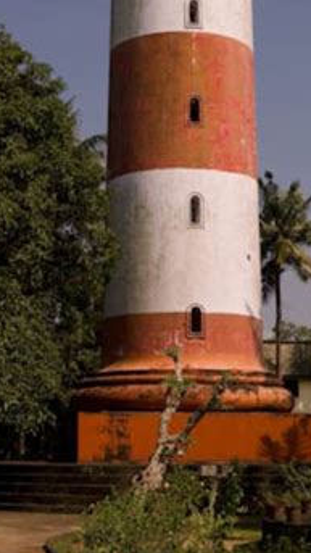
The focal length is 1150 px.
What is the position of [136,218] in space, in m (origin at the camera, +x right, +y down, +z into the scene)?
(-0.49, -1.47, 28.97)

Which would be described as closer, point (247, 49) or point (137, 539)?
point (137, 539)

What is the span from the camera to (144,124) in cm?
2914

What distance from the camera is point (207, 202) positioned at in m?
28.7

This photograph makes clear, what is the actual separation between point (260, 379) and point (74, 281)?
5409 mm

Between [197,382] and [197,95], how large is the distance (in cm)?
726

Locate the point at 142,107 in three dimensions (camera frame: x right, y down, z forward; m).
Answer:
(-0.33, -4.33, 29.24)

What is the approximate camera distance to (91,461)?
27.8 m

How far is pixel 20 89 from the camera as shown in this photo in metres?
26.8

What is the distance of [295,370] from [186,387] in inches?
1483

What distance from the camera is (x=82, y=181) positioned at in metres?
26.9

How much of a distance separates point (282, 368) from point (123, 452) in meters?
31.8

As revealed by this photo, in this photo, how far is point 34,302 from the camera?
24344 millimetres

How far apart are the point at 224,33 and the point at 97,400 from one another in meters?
9.95

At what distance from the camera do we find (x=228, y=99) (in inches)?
1152

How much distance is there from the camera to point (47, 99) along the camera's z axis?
26981 millimetres

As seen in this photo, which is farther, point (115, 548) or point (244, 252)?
point (244, 252)

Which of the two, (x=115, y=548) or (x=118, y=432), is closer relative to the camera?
(x=115, y=548)

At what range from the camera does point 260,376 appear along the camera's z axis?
29101 mm

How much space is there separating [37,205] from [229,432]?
7.71 m

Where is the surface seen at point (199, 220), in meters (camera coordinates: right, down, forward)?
(1.09, -1.41, 28.61)
